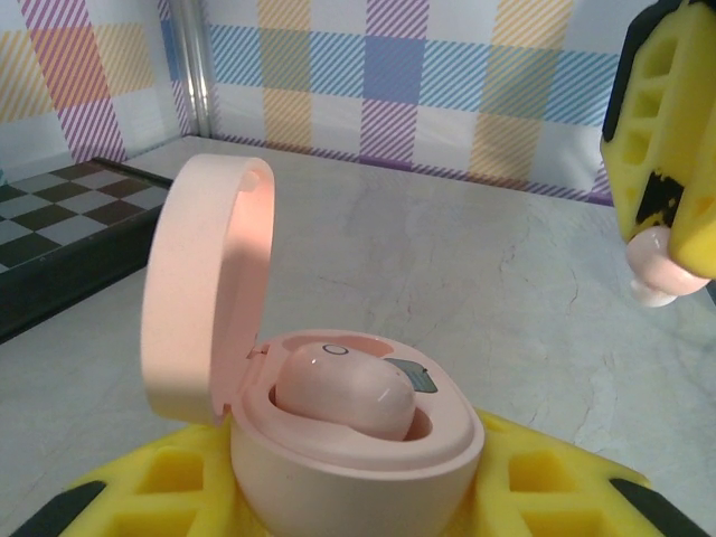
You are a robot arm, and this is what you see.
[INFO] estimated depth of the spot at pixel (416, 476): 5.3 cm.
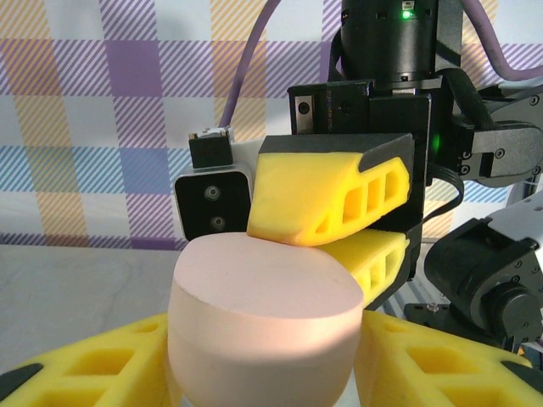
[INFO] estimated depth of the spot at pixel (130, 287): 46.7 cm.
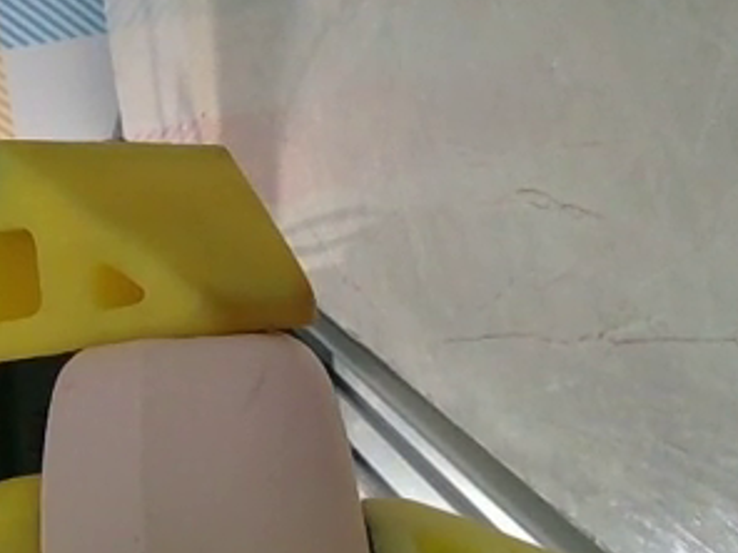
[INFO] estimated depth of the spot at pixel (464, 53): 27.7 cm.
